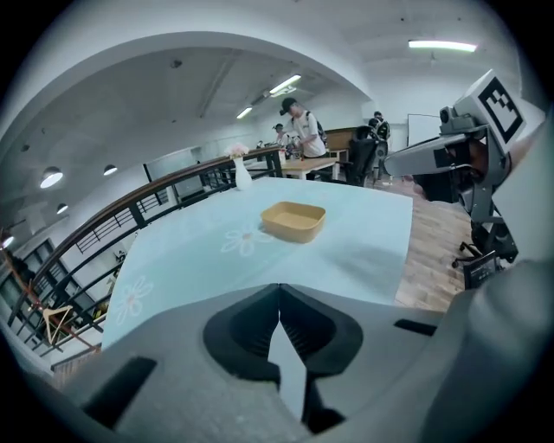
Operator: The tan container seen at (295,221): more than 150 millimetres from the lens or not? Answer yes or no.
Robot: Yes.
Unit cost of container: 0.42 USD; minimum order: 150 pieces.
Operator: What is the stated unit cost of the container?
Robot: 0.42 USD
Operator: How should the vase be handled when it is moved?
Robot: Gently, keeping it upright
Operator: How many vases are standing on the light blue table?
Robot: One vase
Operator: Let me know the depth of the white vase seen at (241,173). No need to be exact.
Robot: The z-distance from the camera to the white vase seen at (241,173) is 761 millimetres.
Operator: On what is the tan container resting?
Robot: The light blue table
